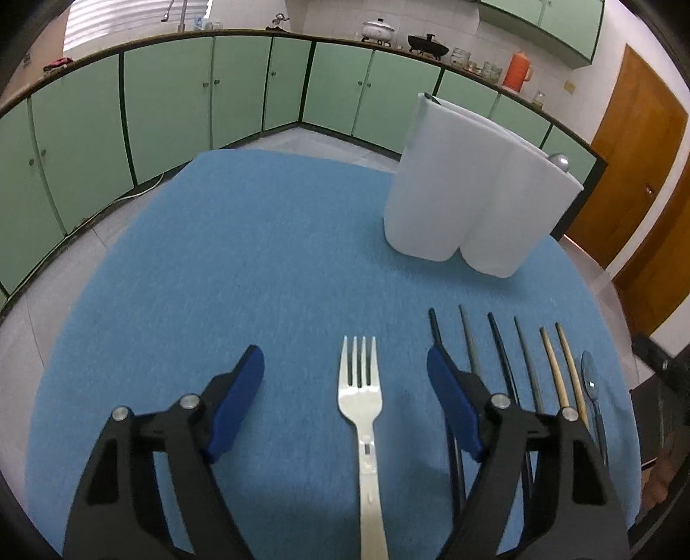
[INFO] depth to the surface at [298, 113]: 1.722 meters
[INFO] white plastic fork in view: YES
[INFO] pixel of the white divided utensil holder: [470, 207]
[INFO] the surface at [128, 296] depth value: 0.134 meters
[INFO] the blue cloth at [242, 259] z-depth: 0.177 meters
